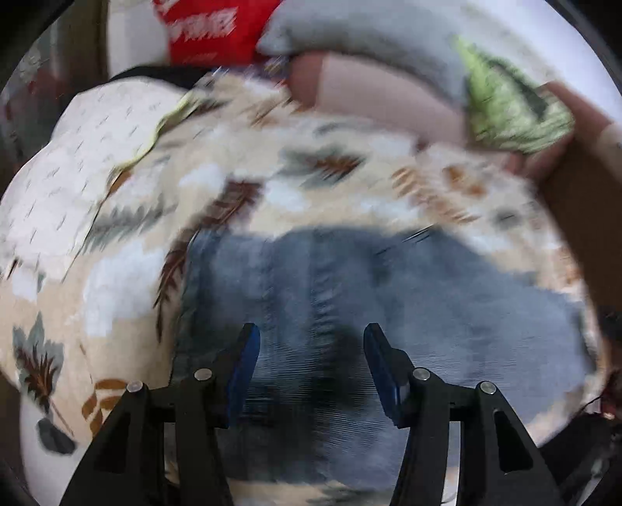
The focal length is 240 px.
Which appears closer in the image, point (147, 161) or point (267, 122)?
point (147, 161)

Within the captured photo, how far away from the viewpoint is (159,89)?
0.982 ft

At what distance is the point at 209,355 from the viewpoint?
0.454 ft

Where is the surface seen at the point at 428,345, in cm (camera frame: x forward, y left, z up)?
(17.2, -9.8, -6.4)

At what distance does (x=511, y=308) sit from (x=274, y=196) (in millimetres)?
322

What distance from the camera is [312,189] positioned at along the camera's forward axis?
286 mm

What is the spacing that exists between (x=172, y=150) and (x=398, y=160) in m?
0.393

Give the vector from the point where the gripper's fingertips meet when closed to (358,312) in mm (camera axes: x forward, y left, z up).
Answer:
(30, -34, 4)

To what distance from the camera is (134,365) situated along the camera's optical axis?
13.5cm

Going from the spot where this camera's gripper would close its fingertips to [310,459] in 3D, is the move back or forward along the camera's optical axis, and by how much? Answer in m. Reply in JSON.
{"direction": "back", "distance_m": 0.024}

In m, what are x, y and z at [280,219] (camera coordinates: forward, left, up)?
(0.251, 0.031, 0.051)

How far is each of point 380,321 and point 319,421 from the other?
8.2cm

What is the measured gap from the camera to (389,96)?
47.7 cm

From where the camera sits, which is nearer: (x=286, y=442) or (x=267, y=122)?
(x=286, y=442)

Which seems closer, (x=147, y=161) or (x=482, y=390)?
(x=482, y=390)

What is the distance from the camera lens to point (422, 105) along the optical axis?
18.77 inches

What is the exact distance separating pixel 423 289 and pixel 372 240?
68mm

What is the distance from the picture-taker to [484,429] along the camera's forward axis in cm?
4.4

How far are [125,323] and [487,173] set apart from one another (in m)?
0.784

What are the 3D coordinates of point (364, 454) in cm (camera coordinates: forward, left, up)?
(11.2, -3.4, -11.6)

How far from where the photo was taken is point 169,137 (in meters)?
0.329

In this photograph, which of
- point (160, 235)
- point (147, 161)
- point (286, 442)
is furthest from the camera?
point (147, 161)

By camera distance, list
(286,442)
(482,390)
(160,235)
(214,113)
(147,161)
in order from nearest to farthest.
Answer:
(482,390), (286,442), (160,235), (147,161), (214,113)

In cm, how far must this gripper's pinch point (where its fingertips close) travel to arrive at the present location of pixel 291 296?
3.3

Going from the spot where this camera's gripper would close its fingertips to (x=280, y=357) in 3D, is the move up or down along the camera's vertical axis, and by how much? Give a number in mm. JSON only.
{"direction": "down", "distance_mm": 22}

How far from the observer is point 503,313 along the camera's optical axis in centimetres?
20.6

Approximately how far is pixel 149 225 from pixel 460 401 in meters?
0.278
